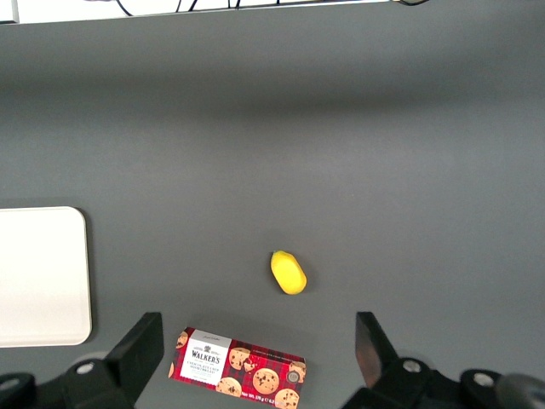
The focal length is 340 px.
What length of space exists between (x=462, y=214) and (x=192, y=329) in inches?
20.22

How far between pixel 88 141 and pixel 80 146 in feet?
0.062

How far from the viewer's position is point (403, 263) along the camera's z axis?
0.593 metres

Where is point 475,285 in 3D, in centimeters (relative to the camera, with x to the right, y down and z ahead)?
(34.4, 14.6, 59.1)

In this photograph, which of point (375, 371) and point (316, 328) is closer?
point (375, 371)

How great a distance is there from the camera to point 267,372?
1.835 ft

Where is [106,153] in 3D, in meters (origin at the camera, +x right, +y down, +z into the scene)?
(-0.311, -0.088, 0.619)

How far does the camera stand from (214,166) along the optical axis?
0.606m

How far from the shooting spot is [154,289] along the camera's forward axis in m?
0.623

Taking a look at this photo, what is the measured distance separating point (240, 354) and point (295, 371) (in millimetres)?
95

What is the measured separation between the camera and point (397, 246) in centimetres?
59.3

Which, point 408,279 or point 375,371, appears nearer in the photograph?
point 375,371

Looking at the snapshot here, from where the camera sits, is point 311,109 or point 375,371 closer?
point 375,371

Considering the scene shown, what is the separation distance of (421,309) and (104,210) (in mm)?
598

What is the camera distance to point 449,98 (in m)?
0.580

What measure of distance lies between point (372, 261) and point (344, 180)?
0.151m

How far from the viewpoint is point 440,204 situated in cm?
58.7

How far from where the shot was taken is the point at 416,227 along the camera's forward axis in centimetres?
59.0

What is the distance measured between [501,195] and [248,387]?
0.536m

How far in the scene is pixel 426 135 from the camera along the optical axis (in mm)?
583

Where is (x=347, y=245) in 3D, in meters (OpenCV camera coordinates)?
(0.124, 0.078, 0.597)
